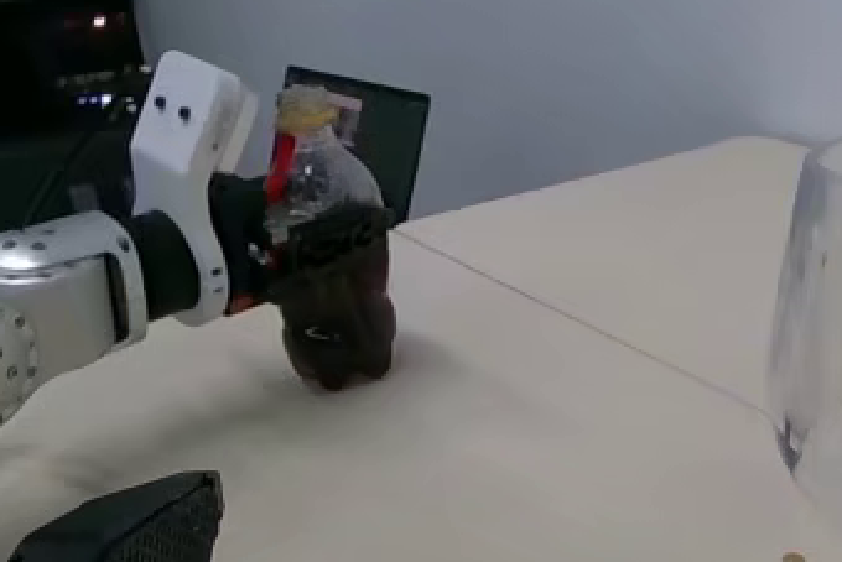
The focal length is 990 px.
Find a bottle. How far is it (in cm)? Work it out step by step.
Position in the image: (325, 199)
Opposite edges: (318, 88), (340, 387)
Size in the image = √((340 − 318)² + (387 − 88)²) = 300 px
Actual size ≈ 14.9 cm
Distance = focal length × actual size / size in the image = 990 × 14.9 / 300 = 49.2 cm
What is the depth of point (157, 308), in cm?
44.6
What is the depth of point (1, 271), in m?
0.39
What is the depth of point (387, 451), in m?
0.46
